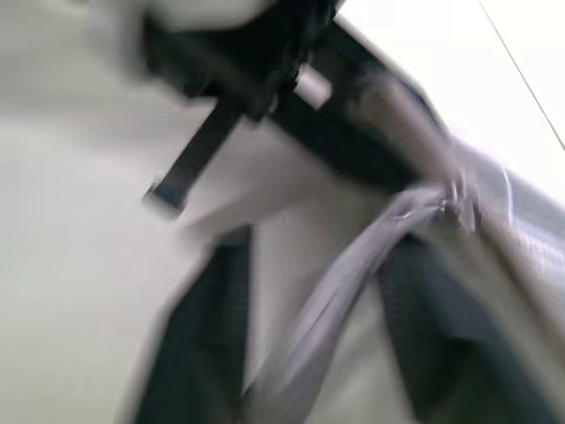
Estimate the distance from the camera to the point at (307, 347). (Unit: centimeters) Digits only.
7.5
Compare the point at (433, 197) with the point at (182, 211): which one is closer to the camera?
point at (433, 197)
how far away is the point at (348, 155) from the camera in this shot
(Unit: centimeters) Digits only.
10.3
Can you tell how far the point at (293, 96) is from the camera? (Unit: centimeters) Digits only.
11.3
Find the distance between the point at (466, 198) and the camera. (Unit: centimeters) Digits only.
9.4
Distance of the point at (193, 237) relative to the point at (293, 96)? (Unit: centimeters) Digits only.
5.9
How much distance separates the camera from the point at (193, 237)? (Unit: centimeters) Digits only.
12.3
